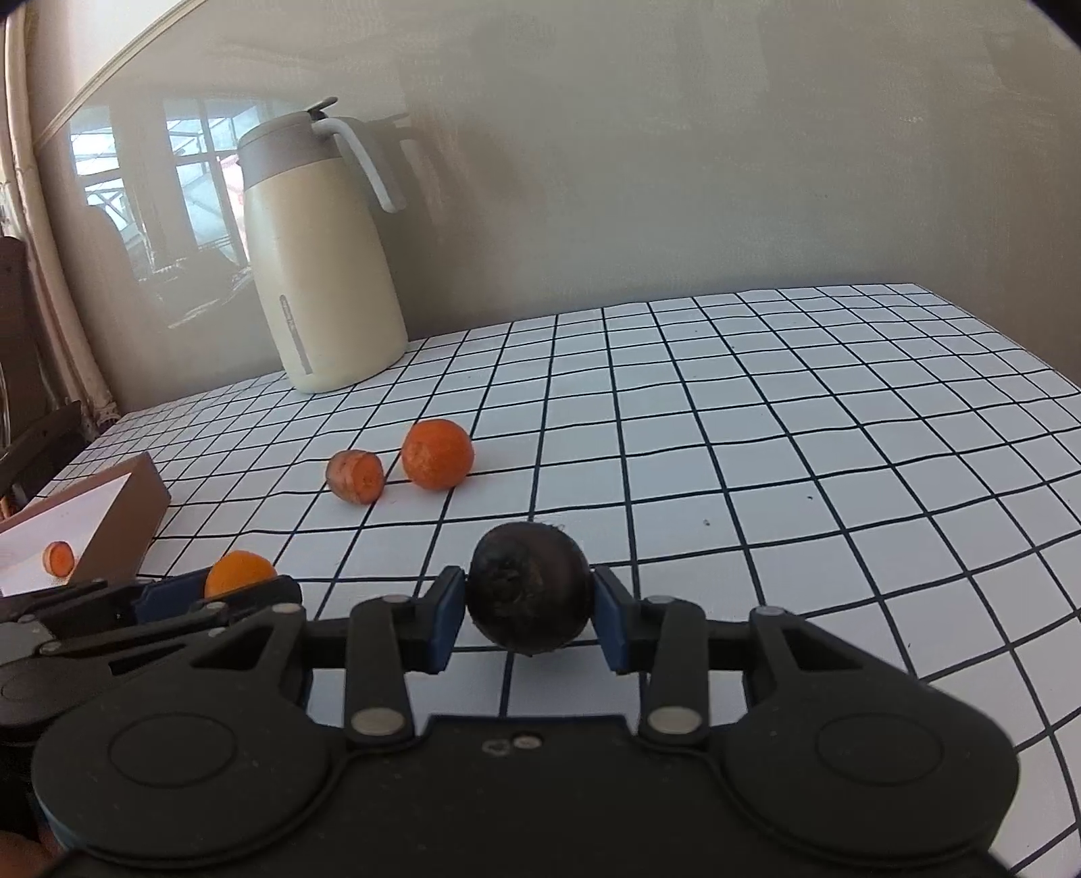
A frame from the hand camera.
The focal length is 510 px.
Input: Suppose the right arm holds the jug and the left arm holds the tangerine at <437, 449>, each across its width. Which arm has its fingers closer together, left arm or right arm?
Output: Left arm
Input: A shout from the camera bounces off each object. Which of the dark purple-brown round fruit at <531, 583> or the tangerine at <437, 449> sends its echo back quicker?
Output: The dark purple-brown round fruit
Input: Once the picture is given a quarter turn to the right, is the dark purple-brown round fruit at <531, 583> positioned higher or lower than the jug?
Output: Lower
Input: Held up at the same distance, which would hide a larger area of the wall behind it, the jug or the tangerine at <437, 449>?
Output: The jug
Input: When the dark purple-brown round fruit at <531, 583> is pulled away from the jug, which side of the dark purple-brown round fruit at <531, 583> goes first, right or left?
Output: Right
